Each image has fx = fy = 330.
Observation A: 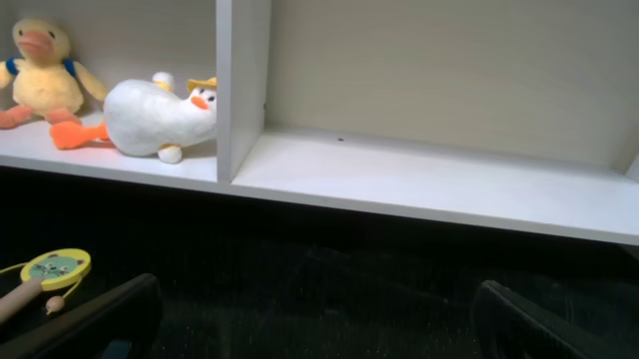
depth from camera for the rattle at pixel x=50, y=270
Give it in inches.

Approx. 12.1 inches.

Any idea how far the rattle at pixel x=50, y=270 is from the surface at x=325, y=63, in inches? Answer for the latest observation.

Approx. 15.3 inches.

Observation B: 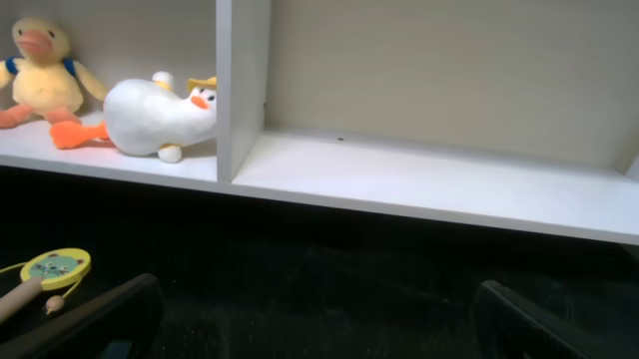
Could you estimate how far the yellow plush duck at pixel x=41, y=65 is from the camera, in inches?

Approx. 14.6 inches.

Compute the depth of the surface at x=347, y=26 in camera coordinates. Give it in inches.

Approx. 16.8 inches.

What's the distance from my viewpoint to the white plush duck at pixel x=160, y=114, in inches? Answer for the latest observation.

Approx. 12.6 inches.

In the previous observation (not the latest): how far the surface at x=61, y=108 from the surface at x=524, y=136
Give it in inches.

Approx. 24.2 inches.

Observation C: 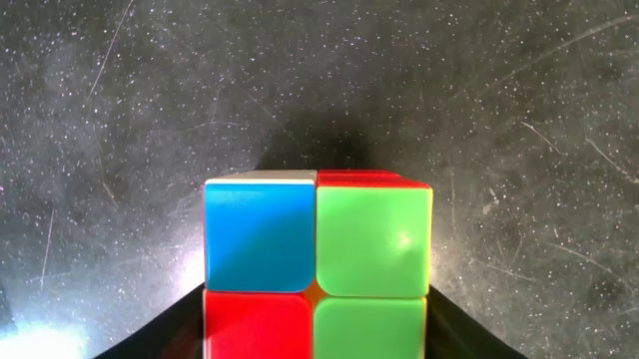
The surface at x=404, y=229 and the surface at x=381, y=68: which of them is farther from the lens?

The surface at x=381, y=68.

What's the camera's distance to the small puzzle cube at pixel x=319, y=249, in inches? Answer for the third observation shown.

Approx. 2.9 inches.

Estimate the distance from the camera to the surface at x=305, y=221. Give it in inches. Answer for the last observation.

Approx. 2.9 inches.

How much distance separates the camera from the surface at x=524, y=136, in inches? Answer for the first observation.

Approx. 18.7 inches.

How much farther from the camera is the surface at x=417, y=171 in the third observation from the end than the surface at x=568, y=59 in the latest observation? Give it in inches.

11.2 inches.

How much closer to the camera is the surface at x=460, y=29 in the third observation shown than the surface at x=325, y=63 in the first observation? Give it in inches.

13.1 inches.

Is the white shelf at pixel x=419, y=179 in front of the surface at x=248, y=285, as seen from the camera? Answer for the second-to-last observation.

No.

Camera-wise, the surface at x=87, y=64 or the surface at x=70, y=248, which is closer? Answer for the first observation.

The surface at x=70, y=248.

